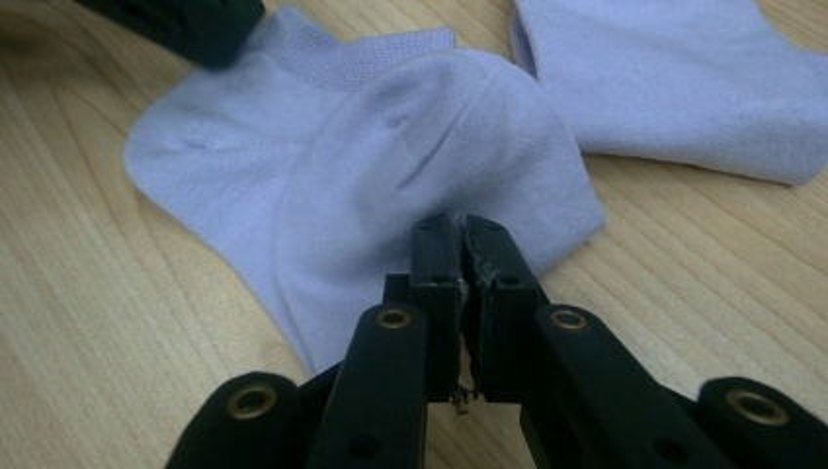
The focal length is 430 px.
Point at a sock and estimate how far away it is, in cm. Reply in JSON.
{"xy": [305, 149], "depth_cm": 10.2}
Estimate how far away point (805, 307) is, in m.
0.114
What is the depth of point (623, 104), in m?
0.109
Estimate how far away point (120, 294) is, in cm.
11.1
